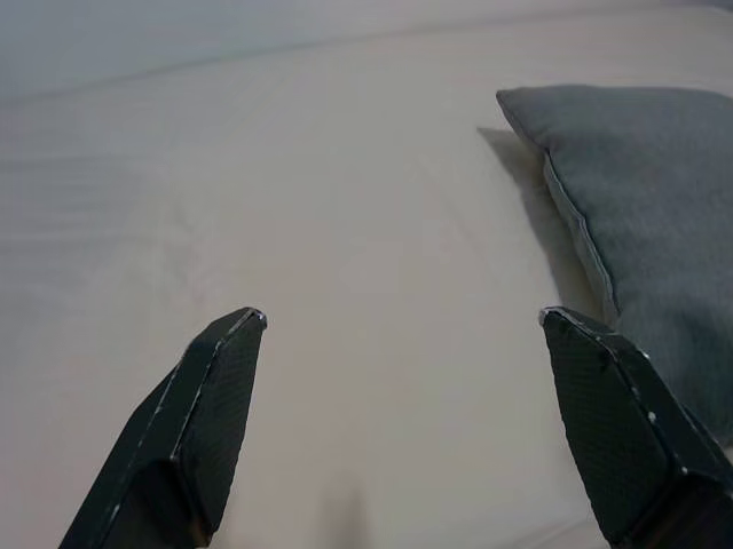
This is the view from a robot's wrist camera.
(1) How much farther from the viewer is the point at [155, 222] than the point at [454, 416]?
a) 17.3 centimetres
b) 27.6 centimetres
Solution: a
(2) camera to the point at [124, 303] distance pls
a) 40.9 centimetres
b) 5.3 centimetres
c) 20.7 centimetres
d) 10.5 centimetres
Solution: a
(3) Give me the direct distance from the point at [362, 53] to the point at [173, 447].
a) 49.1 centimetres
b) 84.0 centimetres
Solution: b
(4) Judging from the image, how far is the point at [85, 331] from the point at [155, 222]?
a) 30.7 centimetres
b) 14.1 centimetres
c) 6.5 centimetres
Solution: b
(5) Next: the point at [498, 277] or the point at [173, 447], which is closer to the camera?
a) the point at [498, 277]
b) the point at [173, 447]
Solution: b
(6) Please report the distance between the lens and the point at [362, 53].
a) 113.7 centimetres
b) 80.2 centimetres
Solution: b
